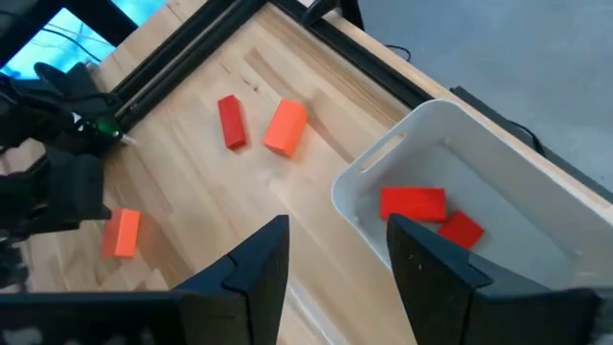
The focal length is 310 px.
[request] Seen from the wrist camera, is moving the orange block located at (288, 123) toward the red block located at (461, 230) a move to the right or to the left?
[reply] Right
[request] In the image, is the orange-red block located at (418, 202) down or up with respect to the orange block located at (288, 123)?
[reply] Down
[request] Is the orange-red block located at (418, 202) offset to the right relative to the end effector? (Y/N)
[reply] Y
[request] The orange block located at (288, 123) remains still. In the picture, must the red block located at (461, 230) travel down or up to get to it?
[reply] Up
